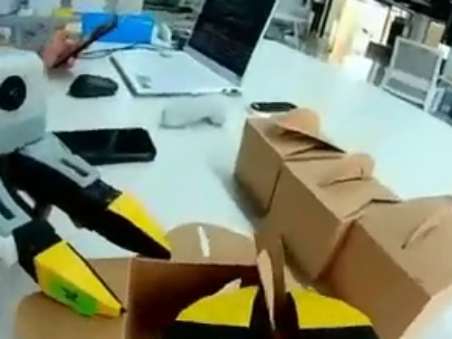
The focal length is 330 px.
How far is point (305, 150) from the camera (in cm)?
36.0
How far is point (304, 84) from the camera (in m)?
1.01
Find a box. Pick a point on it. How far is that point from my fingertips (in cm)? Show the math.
Where the fingertips would meet: at (299, 270), depth ≈ 12.8 cm
Box: at (288, 138), depth ≈ 37.3 cm
Forward = object depth − fingertip depth = 37.3 − 12.8 = 24.5 cm
Right of the fingertips ≈ 0.7 cm
Down from the fingertips ≈ -5.4 cm
Distance = √(forward² + right² + down²) = √(24.5² + 0.7² + (-5.4)²) = 25.1 cm
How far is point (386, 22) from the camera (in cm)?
548.4
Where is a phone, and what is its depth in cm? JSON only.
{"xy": [99, 146], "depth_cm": 39.4}
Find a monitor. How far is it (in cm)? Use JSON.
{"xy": [237, 10], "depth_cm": 79.2}
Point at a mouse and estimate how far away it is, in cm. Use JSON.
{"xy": [89, 87], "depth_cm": 54.4}
